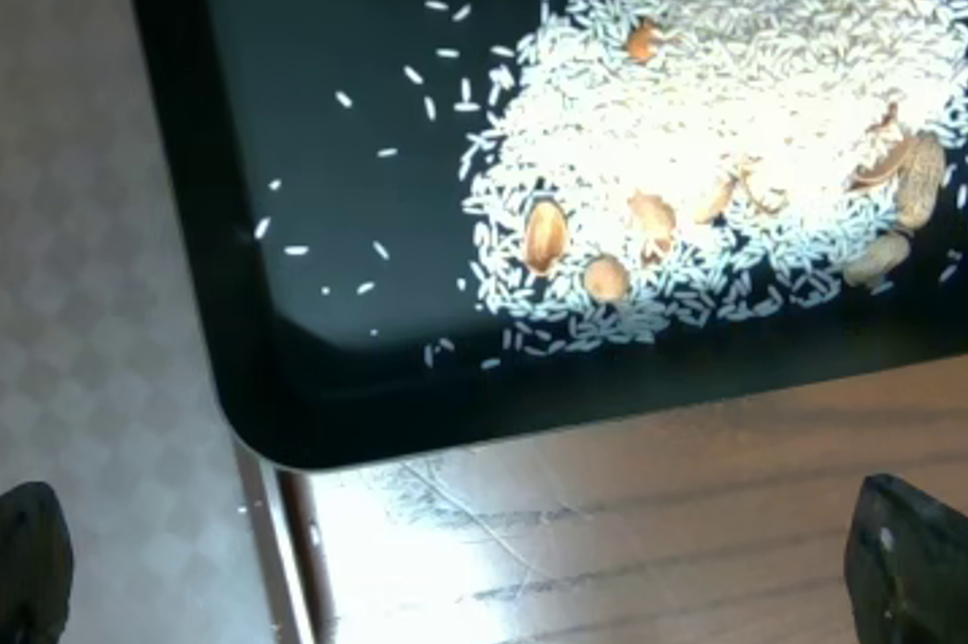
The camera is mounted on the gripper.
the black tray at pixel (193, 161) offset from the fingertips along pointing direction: 15.2 centimeters.
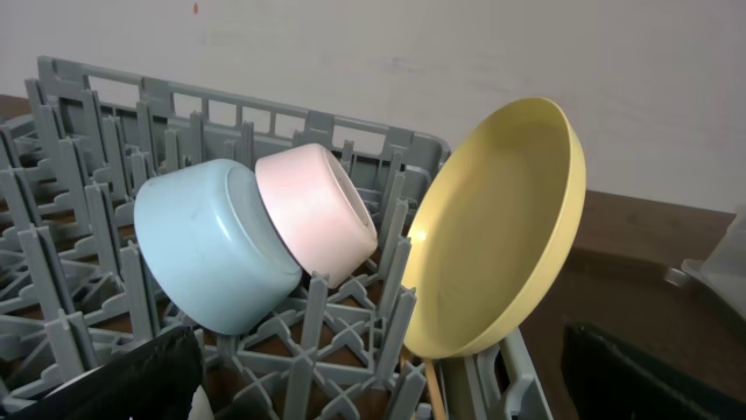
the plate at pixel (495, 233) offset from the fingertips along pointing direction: 15.8 centimeters.
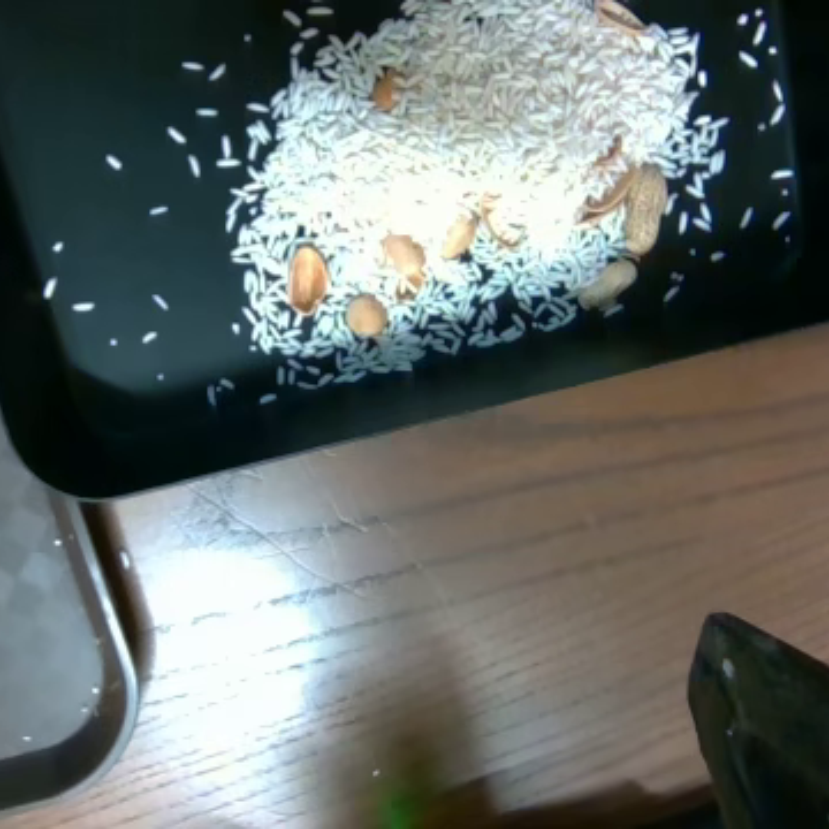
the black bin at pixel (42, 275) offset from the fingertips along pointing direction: 16.6 centimeters.
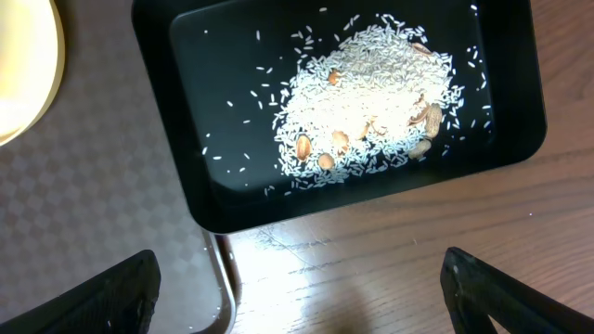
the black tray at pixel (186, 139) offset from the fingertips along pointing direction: 15.6 centimeters.
